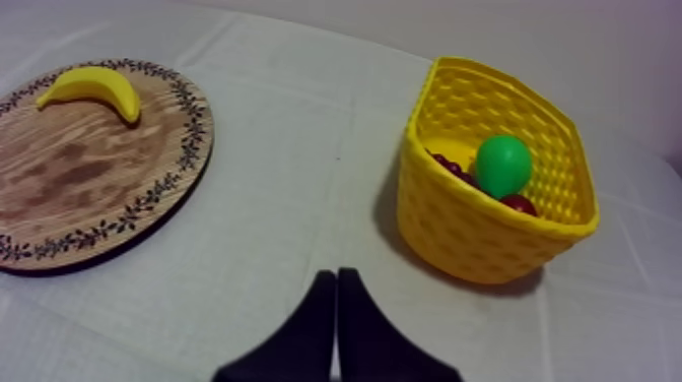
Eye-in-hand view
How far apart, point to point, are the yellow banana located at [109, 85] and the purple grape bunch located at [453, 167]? roughly 364 mm
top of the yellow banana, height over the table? roughly 32 mm
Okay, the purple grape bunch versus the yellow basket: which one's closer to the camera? the yellow basket
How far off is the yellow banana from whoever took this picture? roughly 349 mm
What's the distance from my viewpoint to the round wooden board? roughly 294 mm
